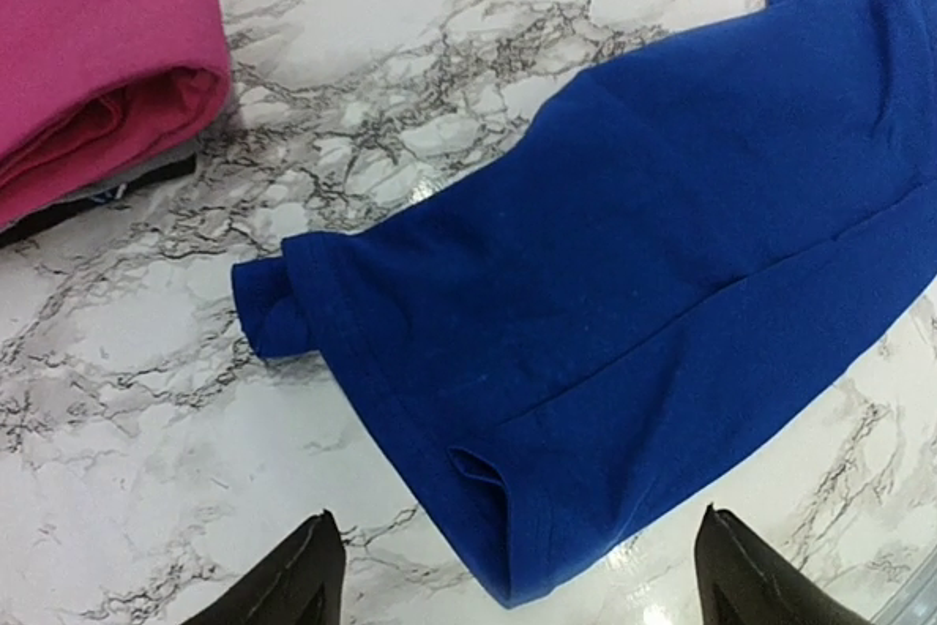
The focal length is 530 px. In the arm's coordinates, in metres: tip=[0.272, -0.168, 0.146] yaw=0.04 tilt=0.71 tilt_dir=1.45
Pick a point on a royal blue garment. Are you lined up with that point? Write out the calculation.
Royal blue garment: at (565, 338)
Going straight down, the gripper lands at: (481, 476)
Error right in the image ~ 0.040 m
Error up in the image ~ 0.060 m
Image right, in the arm's axes = (cos(yaw), sin(yaw)) = (cos(0.04), sin(0.04)) = (0.999, 0.040)
Image up, in the arm's axes = (-sin(yaw), cos(yaw)) = (-0.040, 0.999)
Move = error right * image right + error up * image up = 0.040 * (0.999, 0.040) + 0.060 * (-0.040, 0.999) = (0.038, 0.062) m
New position = tip + move = (0.272, -0.168) + (0.038, 0.062) = (0.310, -0.106) m
Distance to move = sqrt(0.038**2 + 0.062**2) = 0.073 m
Lined up (within 0.02 m)? 0.073 >= 0.02, so no
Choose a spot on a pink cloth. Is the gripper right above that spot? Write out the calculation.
Pink cloth: at (114, 49)
Going straight down, the gripper lands at: (481, 476)
Error right in the image ~ -0.165 m
Error up in the image ~ 0.164 m
Image right, in the arm's axes = (cos(yaw), sin(yaw)) = (cos(0.04), sin(0.04)) = (0.999, 0.040)
Image up, in the arm's axes = (-sin(yaw), cos(yaw)) = (-0.040, 0.999)
Move = error right * image right + error up * image up = -0.165 * (0.999, 0.040) + 0.164 * (-0.040, 0.999) = (-0.171, 0.157) m
New position = tip + move = (0.272, -0.168) + (-0.171, 0.157) = (0.101, -0.011) m
Distance to move = sqrt((-0.171)**2 + 0.157**2) = 0.232 m
Lined up (within 0.02 m)? 0.232 >= 0.02, so no
